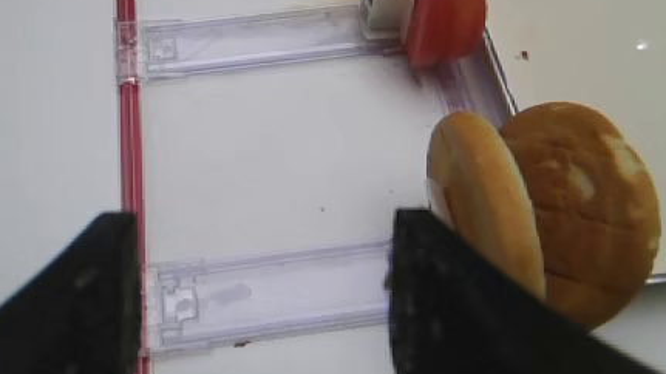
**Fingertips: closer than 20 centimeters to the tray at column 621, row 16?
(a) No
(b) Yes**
a

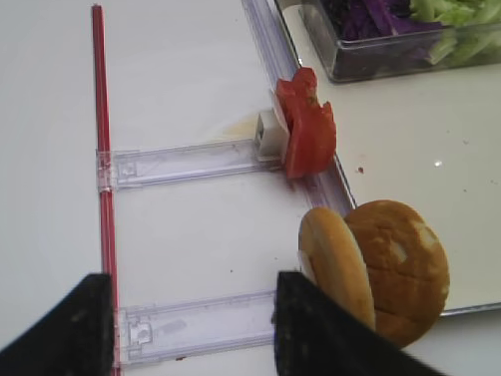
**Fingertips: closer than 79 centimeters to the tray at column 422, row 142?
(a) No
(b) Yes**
b

